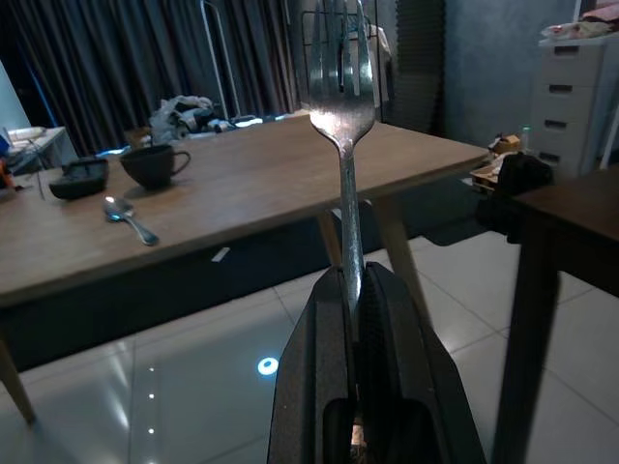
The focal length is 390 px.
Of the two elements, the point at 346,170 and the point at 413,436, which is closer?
the point at 413,436

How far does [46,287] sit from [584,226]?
605 mm

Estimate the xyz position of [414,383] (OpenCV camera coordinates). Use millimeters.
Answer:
(18, 27, 67)

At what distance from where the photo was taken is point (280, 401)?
67 mm

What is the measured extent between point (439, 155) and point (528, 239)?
29.9 cm

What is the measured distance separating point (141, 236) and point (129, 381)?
880 millimetres

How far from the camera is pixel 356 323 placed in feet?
0.315

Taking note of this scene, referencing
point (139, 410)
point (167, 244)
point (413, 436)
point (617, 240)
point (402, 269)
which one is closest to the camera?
point (413, 436)

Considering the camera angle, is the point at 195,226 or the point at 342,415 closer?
the point at 342,415

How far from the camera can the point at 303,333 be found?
0.255ft

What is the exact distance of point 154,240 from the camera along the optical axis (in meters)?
0.529

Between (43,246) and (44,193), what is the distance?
1.206 feet

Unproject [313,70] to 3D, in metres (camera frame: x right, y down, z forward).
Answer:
(0.001, -0.058, 0.143)

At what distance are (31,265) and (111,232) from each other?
11.0 cm

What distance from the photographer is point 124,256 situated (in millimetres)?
508

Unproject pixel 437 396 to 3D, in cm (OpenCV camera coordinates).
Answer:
(2.2, 2.9, 6.7)

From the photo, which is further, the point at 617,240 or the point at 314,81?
the point at 617,240

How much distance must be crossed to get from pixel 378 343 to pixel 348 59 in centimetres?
10.8

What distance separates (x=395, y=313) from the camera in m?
0.080

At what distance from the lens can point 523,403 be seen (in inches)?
21.73

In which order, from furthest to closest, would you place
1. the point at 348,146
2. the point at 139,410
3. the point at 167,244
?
the point at 139,410, the point at 167,244, the point at 348,146

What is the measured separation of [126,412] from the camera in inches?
43.58

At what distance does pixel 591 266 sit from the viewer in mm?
397
